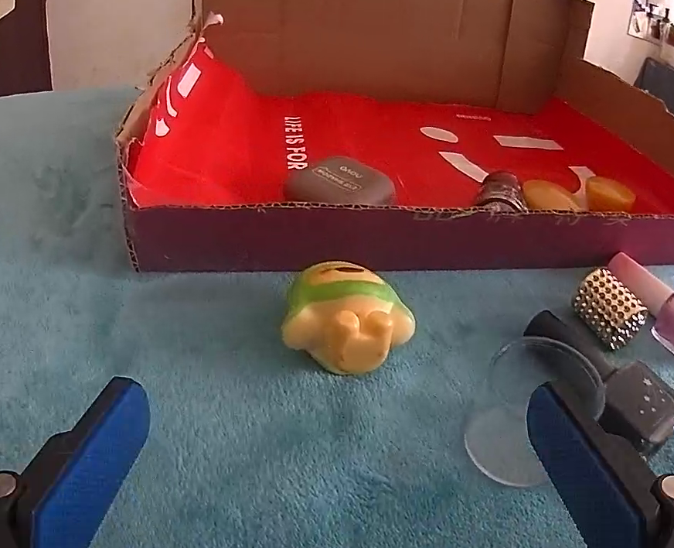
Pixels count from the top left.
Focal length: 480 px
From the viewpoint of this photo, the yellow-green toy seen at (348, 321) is 15 centimeters away.
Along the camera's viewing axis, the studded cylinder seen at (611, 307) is 19 centimeters out.
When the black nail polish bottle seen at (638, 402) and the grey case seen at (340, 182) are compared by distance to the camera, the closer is the black nail polish bottle.
